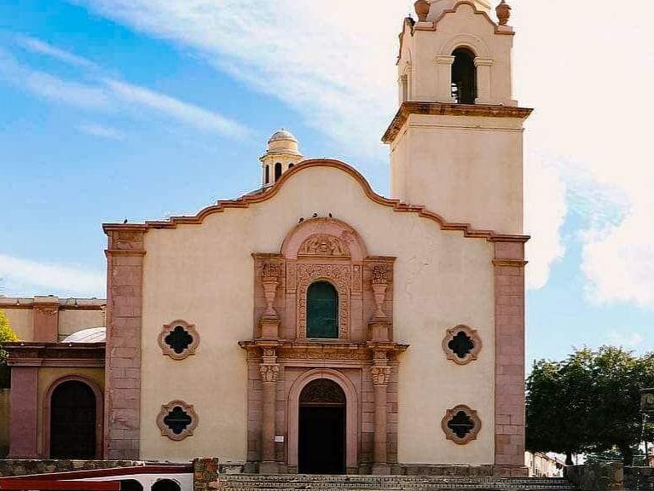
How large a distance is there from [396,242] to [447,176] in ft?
13.6

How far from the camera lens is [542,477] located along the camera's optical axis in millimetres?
32331

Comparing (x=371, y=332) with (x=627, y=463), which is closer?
(x=371, y=332)

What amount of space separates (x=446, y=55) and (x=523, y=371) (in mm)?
9682

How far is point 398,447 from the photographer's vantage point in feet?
106

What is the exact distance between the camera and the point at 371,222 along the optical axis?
110ft

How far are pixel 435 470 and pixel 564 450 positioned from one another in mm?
13506

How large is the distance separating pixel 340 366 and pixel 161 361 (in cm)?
447

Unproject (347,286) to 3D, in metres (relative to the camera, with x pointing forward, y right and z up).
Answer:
(32.95, 0.52, -1.05)

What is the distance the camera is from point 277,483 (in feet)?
96.0

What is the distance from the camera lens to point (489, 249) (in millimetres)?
33660

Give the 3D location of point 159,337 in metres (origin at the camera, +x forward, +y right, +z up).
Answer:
(32.45, -4.19, -2.29)

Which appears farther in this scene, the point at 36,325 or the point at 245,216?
the point at 36,325

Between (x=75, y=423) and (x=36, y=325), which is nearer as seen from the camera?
(x=75, y=423)

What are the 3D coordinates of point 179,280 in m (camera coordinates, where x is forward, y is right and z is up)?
(32.73, -3.71, -0.89)

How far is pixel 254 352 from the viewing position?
32328mm

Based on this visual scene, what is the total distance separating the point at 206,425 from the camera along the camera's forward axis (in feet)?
106

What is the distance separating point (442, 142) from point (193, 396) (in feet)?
33.8

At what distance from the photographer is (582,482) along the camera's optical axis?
99.3ft

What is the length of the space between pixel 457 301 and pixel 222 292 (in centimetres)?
599

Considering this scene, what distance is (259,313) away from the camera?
32.6 meters
